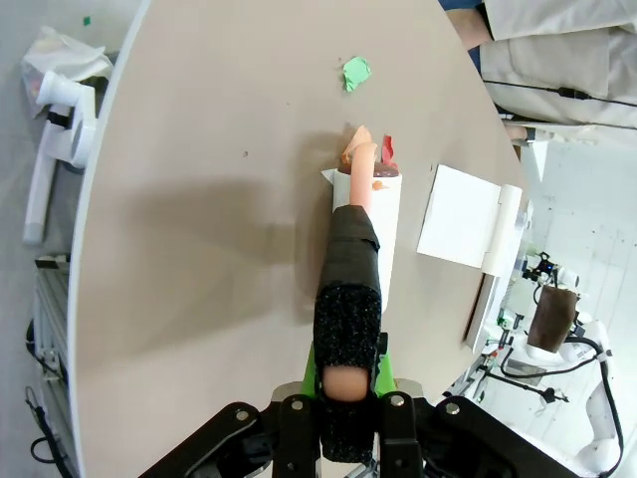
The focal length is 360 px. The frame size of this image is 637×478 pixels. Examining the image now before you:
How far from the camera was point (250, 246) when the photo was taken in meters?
0.20

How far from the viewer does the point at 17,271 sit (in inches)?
27.82

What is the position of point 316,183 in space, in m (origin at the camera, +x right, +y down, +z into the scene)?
(-0.002, -0.039, 0.233)

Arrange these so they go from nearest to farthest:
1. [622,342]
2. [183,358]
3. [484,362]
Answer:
[183,358]
[484,362]
[622,342]

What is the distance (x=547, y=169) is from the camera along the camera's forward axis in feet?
11.20

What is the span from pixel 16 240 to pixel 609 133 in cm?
137.6

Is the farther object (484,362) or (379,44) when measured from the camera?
(484,362)

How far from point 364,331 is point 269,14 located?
16.8 centimetres

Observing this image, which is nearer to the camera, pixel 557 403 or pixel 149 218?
pixel 149 218

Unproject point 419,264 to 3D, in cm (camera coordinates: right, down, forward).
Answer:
(11.7, 2.3, 41.1)

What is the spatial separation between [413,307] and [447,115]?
0.23m

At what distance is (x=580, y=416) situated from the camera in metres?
2.79

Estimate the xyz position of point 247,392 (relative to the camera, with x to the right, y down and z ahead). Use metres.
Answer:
(-0.050, 0.102, 0.232)

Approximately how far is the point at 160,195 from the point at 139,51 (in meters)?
0.07

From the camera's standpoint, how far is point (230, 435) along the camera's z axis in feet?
0.27

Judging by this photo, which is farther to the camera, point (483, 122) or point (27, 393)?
point (27, 393)

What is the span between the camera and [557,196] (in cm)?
333.2

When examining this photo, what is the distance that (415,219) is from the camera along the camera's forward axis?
372 mm

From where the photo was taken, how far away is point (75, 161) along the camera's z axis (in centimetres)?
24.2

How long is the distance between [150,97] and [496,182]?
0.66 m

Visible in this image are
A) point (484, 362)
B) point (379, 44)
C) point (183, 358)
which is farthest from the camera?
point (484, 362)

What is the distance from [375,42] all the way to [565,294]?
0.86m

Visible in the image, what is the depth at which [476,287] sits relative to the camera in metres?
0.71
